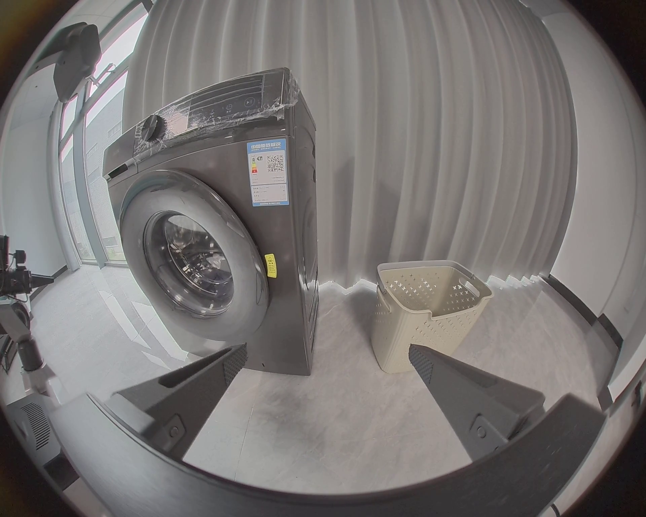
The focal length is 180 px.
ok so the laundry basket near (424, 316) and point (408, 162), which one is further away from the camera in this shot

point (408, 162)

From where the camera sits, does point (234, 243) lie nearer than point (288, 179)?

no

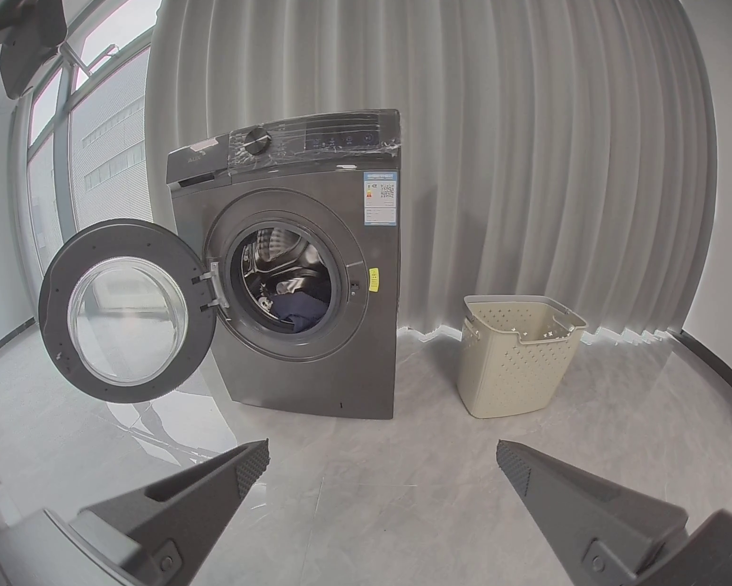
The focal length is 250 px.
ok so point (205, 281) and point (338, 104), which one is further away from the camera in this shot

point (338, 104)

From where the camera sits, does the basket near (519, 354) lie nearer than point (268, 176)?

no

